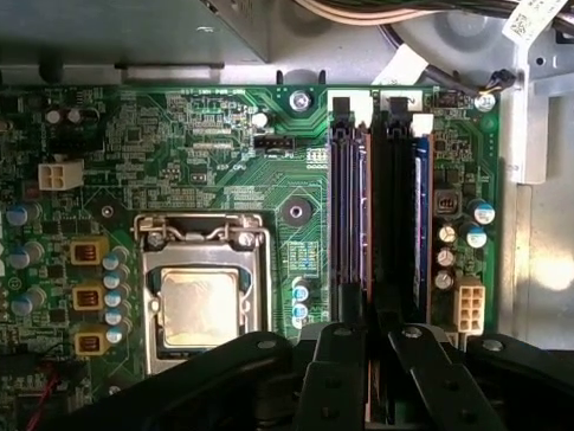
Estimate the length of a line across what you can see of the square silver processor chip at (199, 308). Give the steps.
Real size ≈ 3.0 cm
Edges: (161, 308), (239, 308)
Apparent size = 239 - 161 = 78 px
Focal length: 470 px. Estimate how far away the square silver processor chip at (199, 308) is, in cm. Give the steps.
Depth = focal length × real size / apparent size = 470 × 3.0 / 78 = 18.1 cm
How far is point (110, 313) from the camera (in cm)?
18.1
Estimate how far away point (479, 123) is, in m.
0.184
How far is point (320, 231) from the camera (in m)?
0.186
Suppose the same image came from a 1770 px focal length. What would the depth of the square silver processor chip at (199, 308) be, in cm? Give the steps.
Depth = focal length × real size / apparent size = 1770 × 3.0 / 78 = 68.1 cm
